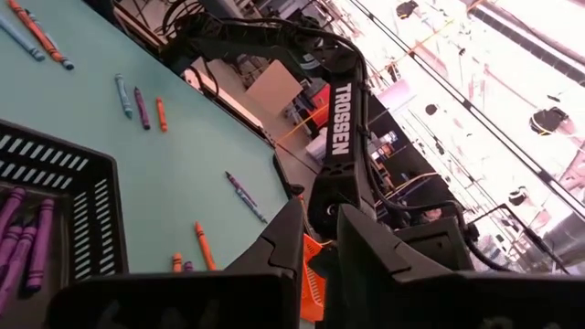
Moving from the purple crayon located at (46, 214) to the orange crayon located at (206, 250), does the horizontal pixel coordinate increase? -> yes
Which of the purple crayon located at (46, 214) or the orange crayon located at (206, 250) does not have the other one to its right, from the camera's view? -> the orange crayon
